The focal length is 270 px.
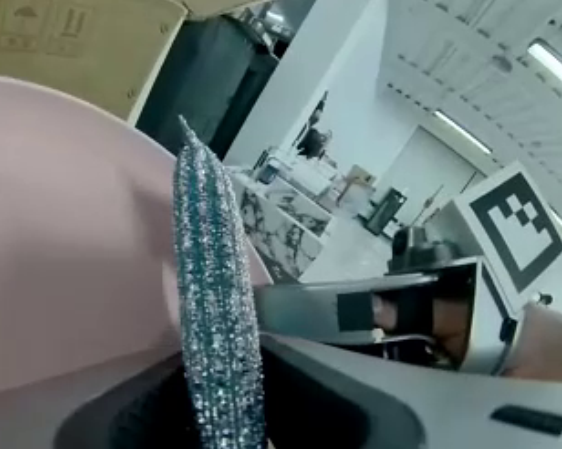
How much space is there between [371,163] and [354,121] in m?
0.83

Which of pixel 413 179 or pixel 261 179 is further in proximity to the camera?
pixel 413 179

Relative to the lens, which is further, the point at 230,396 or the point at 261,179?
the point at 261,179

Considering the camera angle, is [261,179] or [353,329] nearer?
[353,329]

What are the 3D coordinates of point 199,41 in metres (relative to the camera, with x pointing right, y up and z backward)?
(-0.260, 0.636, -0.796)

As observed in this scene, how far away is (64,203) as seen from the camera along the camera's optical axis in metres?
0.10

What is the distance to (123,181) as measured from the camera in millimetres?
121

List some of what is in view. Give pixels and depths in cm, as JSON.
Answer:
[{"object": "scrubber", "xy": [218, 365], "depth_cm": 7.7}]

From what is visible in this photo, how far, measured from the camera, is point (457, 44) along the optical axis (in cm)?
256.9

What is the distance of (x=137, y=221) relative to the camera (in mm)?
128

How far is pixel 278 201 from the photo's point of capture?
1296 mm

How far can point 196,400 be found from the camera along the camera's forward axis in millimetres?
74

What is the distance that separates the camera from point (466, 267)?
0.408 feet

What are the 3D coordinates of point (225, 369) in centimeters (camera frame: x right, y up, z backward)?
(-1.5, -4.4, -7.7)

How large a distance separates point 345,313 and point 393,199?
526.8cm

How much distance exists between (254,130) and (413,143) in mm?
4275

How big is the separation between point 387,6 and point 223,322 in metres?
3.60

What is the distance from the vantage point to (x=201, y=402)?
7.4 centimetres
